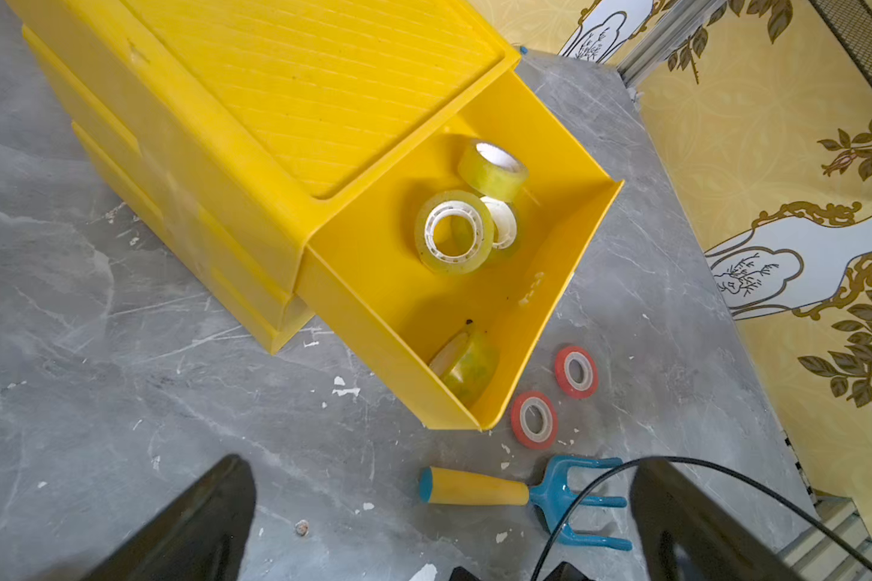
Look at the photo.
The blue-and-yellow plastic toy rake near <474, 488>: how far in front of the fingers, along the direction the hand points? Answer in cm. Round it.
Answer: 16 cm ahead.
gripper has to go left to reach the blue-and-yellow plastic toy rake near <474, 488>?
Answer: No
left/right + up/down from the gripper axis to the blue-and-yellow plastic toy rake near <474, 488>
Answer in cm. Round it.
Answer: Go 3 cm to the right and 24 cm down.
